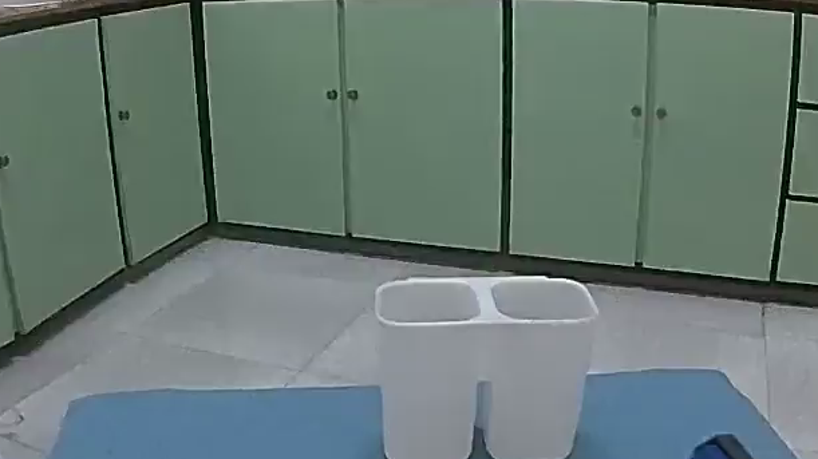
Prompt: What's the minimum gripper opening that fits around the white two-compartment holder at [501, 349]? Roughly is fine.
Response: Approx. 0.14 meters.

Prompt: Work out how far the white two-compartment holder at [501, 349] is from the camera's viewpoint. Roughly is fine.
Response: Approx. 0.54 meters.

